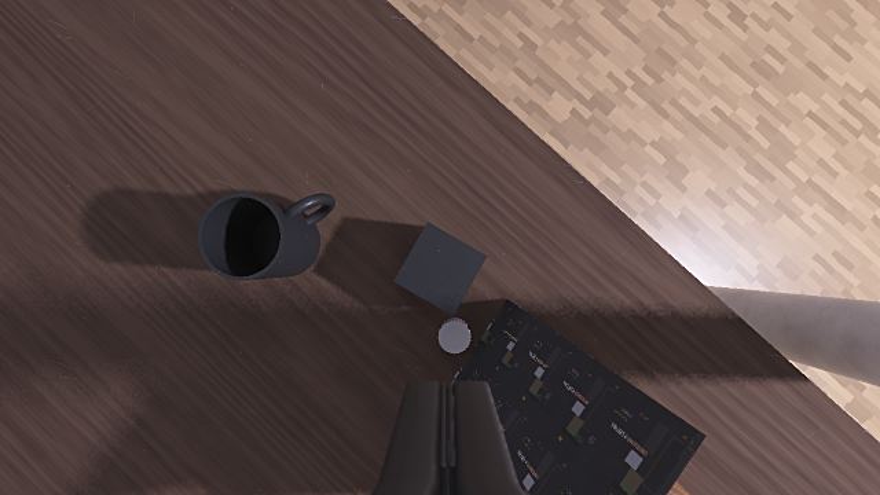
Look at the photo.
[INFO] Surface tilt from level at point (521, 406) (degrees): 71°
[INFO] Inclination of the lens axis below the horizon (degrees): 87°
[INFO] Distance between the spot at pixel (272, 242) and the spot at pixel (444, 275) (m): 0.18 m
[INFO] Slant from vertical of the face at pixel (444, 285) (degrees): 90°
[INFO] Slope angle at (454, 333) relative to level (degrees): 0°
